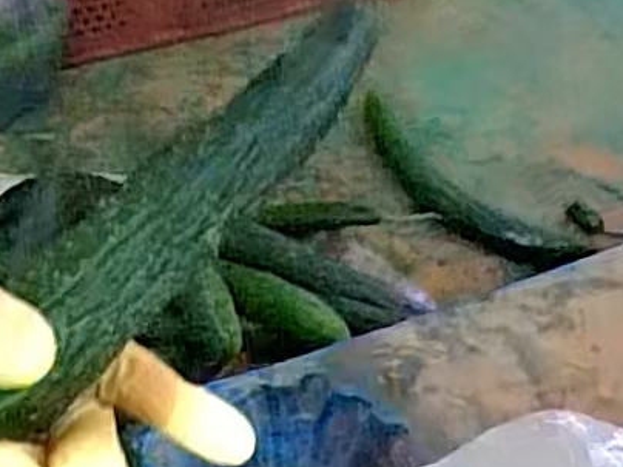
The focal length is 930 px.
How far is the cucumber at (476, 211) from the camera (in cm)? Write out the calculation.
Endpoints: (363, 100), (586, 257)
True size: about 26.0 cm
Size in the image = sqrt((586 - 363)^2 + (257 - 100)^2) = 273 px
Distance = focal length * true size / size in the image = 930 * 26.0 / 273 = 88.6 cm
